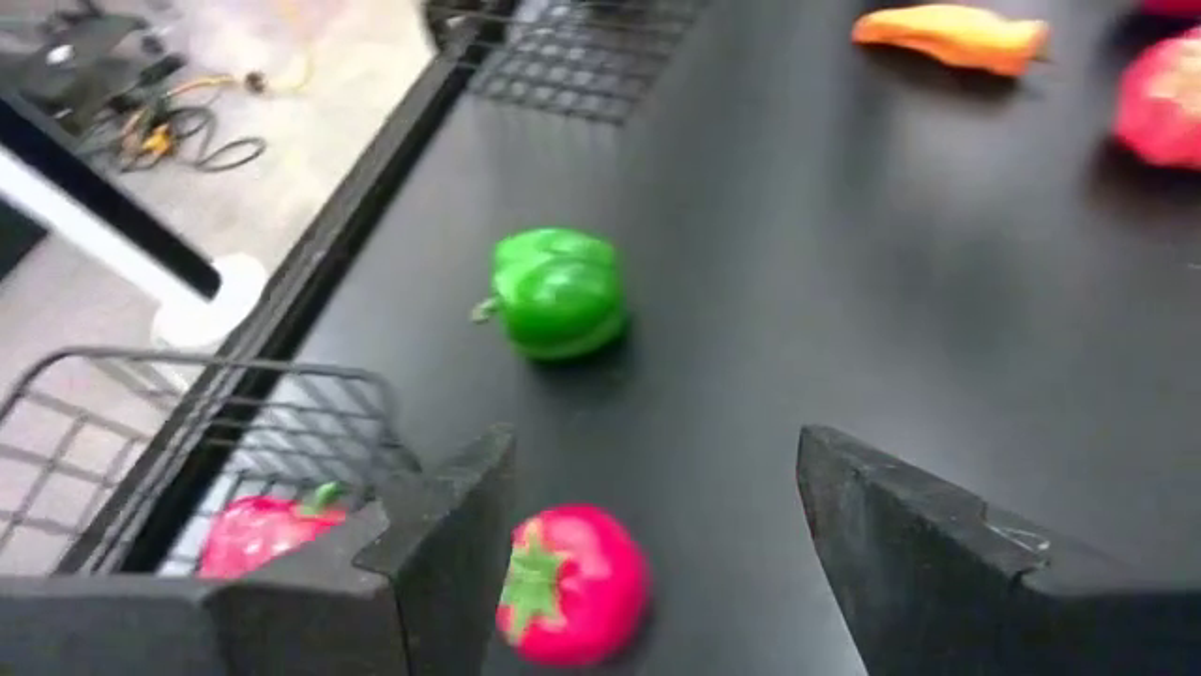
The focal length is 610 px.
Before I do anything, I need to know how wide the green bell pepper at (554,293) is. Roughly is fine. 7 centimetres
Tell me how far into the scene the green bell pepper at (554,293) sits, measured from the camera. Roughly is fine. 34 centimetres
